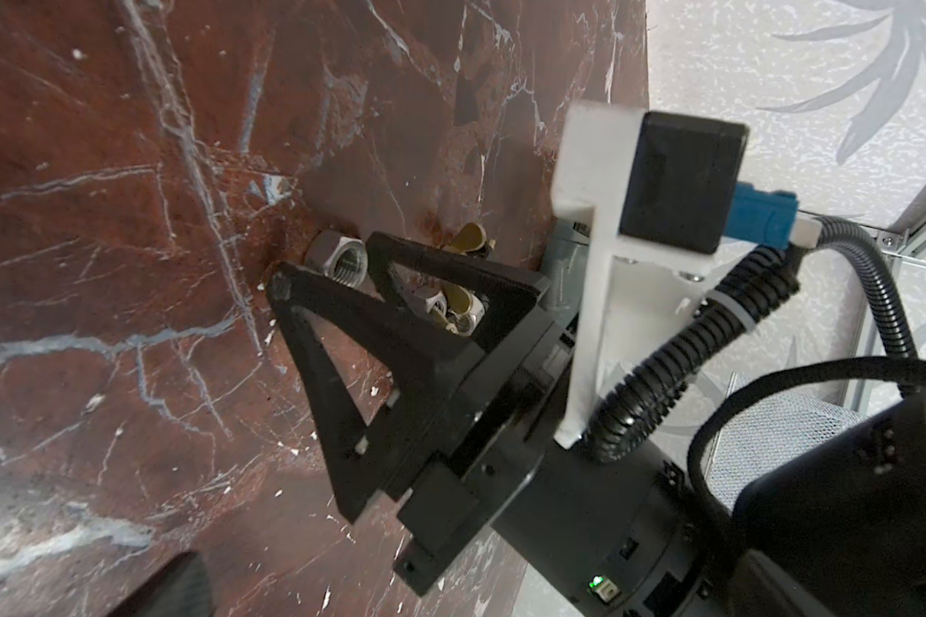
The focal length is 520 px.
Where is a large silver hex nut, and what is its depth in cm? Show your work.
Pixel: (337, 253)
Edge pixels: (312, 242), (367, 270)
Size in the image = sqrt((367 - 312)^2 + (270 - 242)^2) = 62 px
Physical size: about 2.5 cm
Depth = focal length * physical size / size in the image = 520 * 2.5 / 62 = 21.0 cm
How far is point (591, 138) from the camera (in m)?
0.128
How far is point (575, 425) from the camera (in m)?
0.147
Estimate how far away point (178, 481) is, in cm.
17.2
